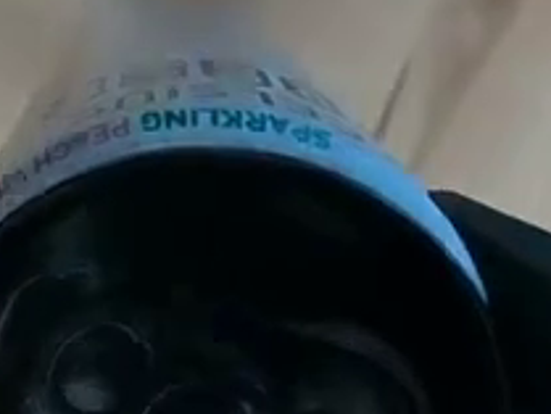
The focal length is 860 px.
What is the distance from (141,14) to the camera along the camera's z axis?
22.0cm

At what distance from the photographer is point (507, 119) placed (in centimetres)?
25.0

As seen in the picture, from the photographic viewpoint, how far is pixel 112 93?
89mm

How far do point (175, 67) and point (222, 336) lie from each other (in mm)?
31

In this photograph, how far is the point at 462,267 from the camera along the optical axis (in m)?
0.083

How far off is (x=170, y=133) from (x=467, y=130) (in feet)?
0.598

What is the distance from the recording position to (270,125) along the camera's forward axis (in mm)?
81

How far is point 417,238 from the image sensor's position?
8.1 cm

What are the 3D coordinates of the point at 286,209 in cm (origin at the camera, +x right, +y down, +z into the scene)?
(0.1, 0.0, 7.9)

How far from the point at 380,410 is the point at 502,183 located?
180 millimetres

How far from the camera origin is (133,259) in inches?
3.11

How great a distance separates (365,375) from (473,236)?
0.029 metres

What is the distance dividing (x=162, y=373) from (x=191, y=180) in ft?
0.061

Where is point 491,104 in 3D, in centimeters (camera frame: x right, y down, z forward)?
(5.8, -2.9, 24.7)

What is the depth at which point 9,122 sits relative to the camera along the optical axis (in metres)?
0.224

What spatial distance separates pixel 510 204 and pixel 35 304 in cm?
20.0

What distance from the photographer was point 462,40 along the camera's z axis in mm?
240

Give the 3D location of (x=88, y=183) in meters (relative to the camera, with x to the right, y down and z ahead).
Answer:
(-0.017, -0.002, 0.075)
